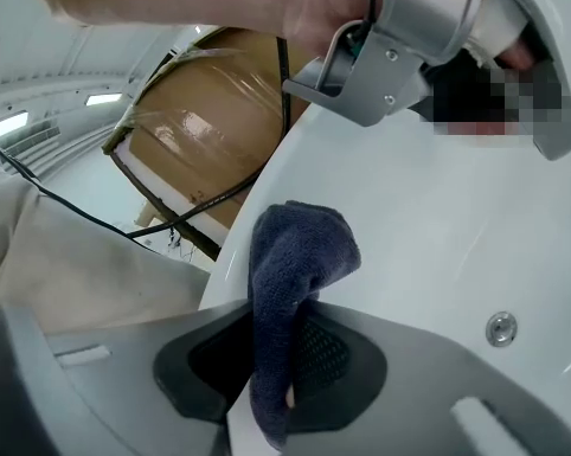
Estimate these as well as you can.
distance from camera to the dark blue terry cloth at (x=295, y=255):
9 centimetres.
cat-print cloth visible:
No.
